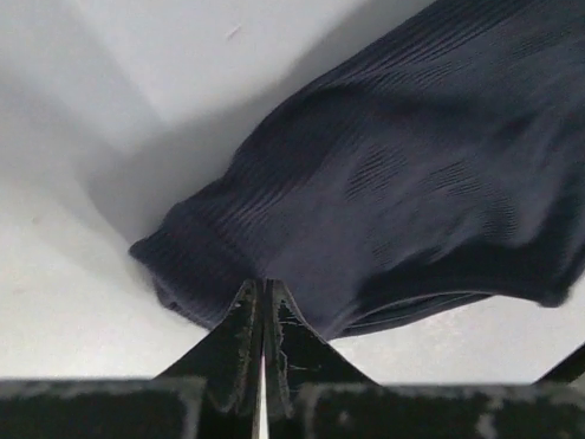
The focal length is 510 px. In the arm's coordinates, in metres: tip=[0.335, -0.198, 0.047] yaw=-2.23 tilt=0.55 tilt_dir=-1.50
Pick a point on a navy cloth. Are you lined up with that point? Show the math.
Navy cloth: pixel (422, 193)
Going straight down, the gripper lands at: (237, 254)
Offset right in the picture ≈ 0.076 m
Offset up in the picture ≈ 0.006 m
Picture right, in the arm's axes = (cos(yaw), sin(yaw)) = (cos(-2.23), sin(-2.23)) = (-0.612, -0.790)
Picture up, in the arm's axes = (-sin(yaw), cos(yaw)) = (0.790, -0.612)
Move = offset right · picture right + offset up · picture up = 0.076 · (-0.612, -0.790) + 0.006 · (0.790, -0.612) = (-0.042, -0.064) m
New position = tip + move = (0.335, -0.198) + (-0.042, -0.064) = (0.293, -0.262) m
Length of the move = √((-0.042)² + (-0.064)²) = 0.077 m
Lined up (within 0.02 m)? 0.077 ≥ 0.02, so no
